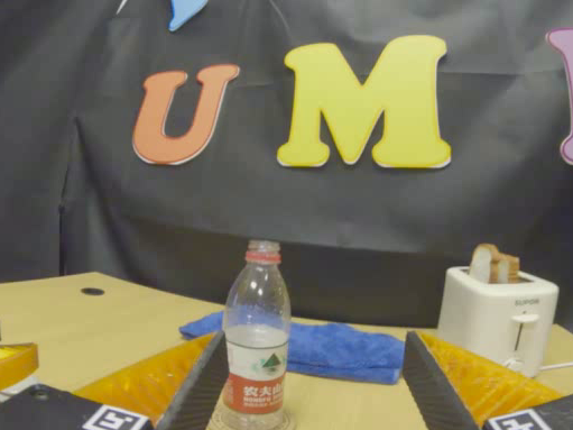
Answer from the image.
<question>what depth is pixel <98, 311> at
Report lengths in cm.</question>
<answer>65.1 cm</answer>
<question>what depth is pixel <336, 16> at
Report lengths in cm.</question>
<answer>73.8 cm</answer>
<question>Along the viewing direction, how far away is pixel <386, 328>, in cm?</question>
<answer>67.1 cm</answer>
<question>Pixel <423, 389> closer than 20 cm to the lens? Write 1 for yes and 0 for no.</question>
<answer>1</answer>
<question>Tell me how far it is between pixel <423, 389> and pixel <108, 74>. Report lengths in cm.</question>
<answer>138.7 cm</answer>
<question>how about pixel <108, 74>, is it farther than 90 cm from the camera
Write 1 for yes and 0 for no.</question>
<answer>1</answer>
